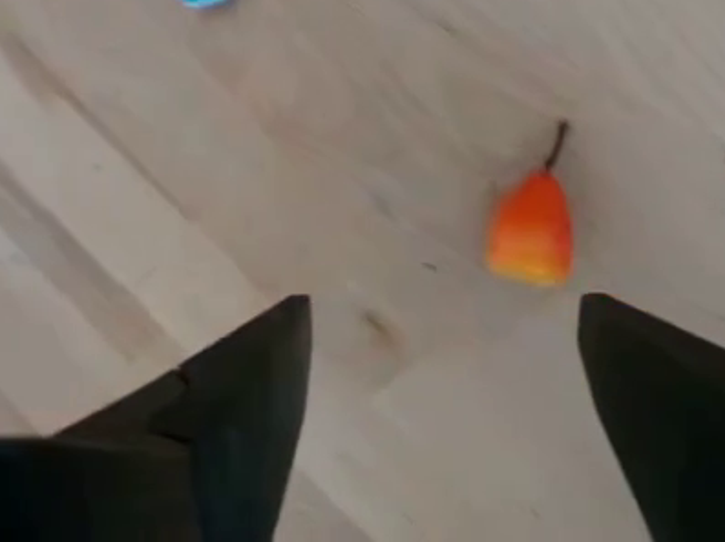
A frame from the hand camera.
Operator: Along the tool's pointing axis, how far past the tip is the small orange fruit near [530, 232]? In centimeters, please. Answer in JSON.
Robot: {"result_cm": 6.8}
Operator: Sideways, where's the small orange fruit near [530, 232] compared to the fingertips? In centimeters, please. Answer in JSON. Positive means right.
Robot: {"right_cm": 3.2}
